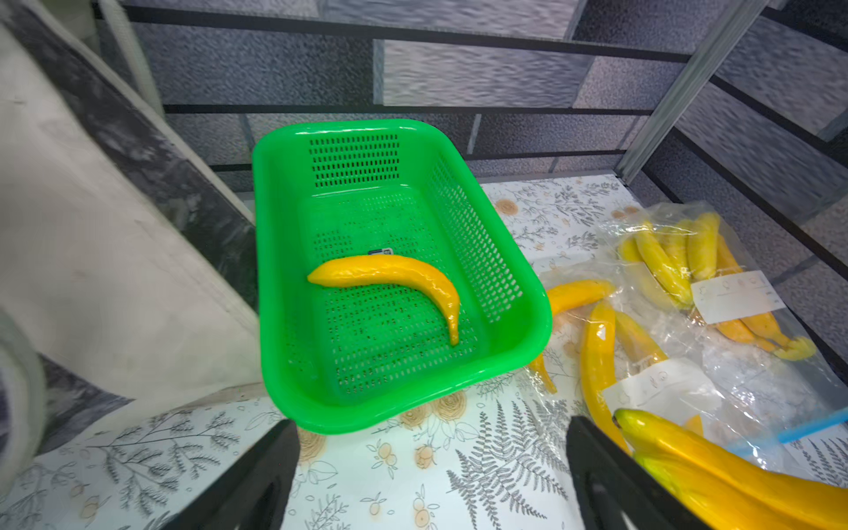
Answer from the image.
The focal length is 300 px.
Prompt: how far the white label at pixel (731, 297) from the green basket at pixel (360, 186)
Response: A string stretched from the white label at pixel (731, 297) to the green basket at pixel (360, 186) would measure 528 millimetres.

Prompt: So how far away from us is the green basket in this picture?
Response: Measured from the camera, the green basket is 471 millimetres away.

Prompt: Check whether the width of the green basket is under 200 millimetres.
Response: no

Prompt: Could you estimate how far the bagged banana at pixel (696, 274) is from the camera?
Response: The distance from the camera to the bagged banana at pixel (696, 274) is 402 millimetres.

